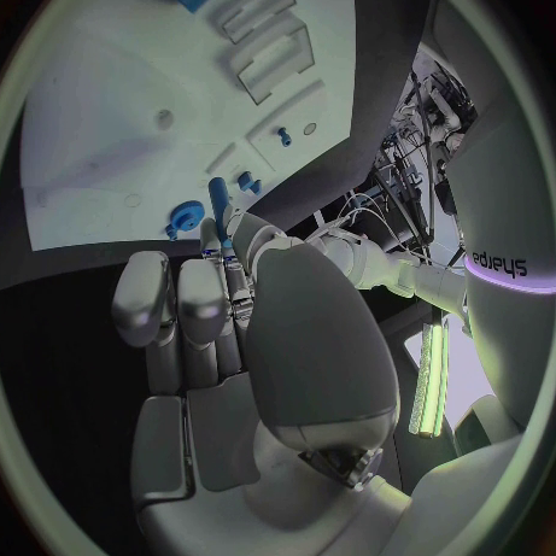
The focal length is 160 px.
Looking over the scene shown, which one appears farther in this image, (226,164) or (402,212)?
(402,212)

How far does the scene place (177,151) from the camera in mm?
136

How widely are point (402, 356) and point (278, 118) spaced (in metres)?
2.60

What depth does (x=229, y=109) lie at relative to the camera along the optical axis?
12.8 centimetres

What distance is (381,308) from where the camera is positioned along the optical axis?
2.62 metres

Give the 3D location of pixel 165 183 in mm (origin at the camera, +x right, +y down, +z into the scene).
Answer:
(-144, -98, 164)

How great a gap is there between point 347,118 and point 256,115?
176mm

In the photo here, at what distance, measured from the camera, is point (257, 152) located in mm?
208

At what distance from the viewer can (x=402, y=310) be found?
2.40 m

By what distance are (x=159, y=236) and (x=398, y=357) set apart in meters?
2.67

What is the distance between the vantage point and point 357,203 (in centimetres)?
124.1

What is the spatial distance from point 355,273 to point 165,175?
39.7 cm

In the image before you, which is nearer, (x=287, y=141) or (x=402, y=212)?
(x=287, y=141)

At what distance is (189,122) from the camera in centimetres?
11.6

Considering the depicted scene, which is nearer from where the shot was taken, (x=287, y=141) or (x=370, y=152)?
(x=287, y=141)

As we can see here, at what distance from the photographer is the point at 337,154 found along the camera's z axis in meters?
0.33

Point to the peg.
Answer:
(220, 203)

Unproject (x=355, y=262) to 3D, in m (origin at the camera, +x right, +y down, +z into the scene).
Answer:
(0.184, -0.029, 0.360)
